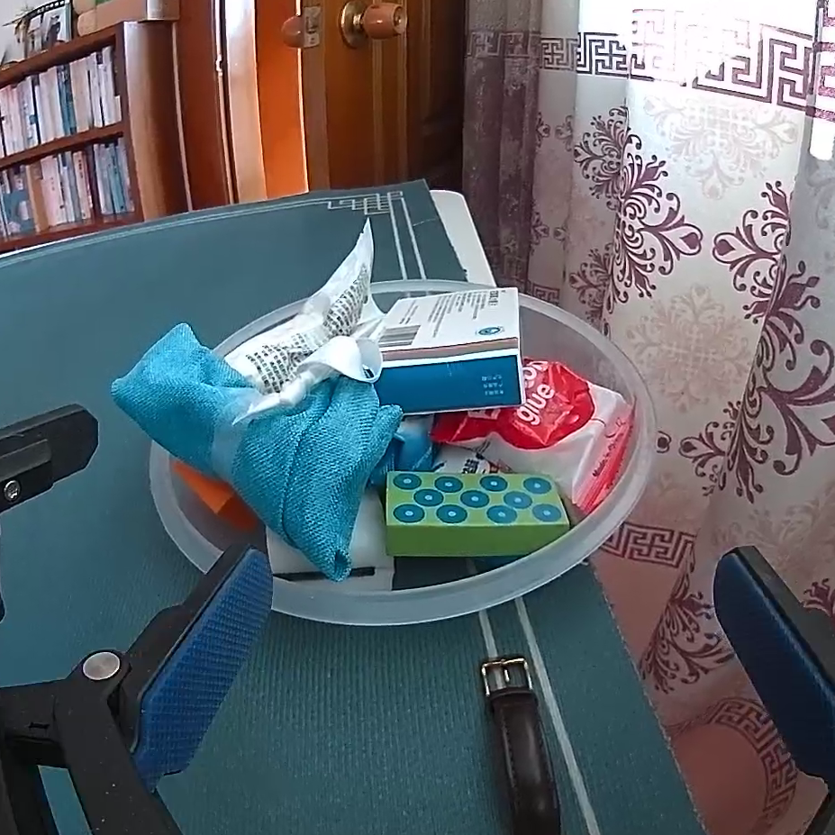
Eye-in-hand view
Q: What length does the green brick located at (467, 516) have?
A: Approximately 2.3 inches
